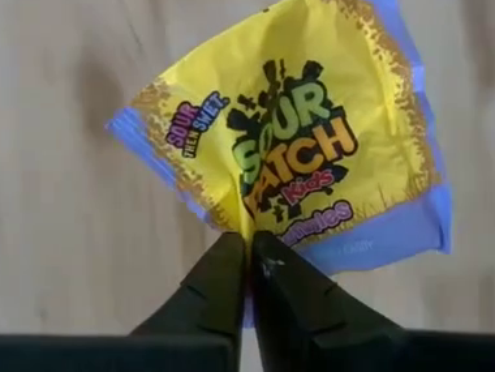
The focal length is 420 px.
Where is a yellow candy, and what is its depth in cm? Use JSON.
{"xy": [292, 137], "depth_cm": 10.5}
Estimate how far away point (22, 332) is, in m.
0.158
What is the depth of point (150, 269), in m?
0.160
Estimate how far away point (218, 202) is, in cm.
10.4
